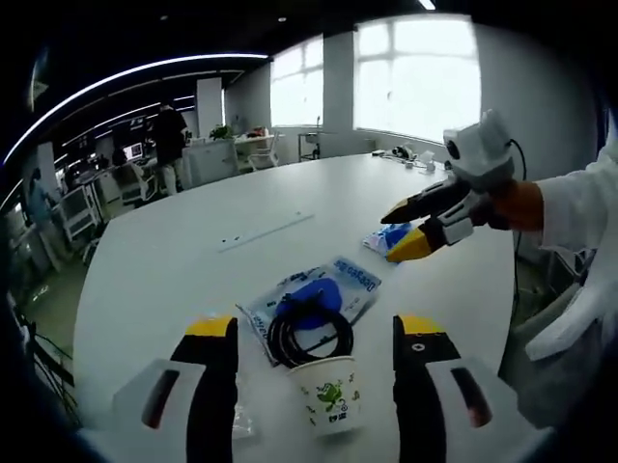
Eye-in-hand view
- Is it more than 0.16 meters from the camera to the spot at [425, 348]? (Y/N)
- N
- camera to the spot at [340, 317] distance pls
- Roughly 27.2 centimeters.
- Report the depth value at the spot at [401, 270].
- The depth is 38.3 centimeters.
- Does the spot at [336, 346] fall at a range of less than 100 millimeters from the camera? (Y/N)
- N
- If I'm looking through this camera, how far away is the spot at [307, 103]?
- I'd estimate 322.5 centimeters.
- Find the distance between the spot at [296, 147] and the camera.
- 370.2 centimeters, roughly.
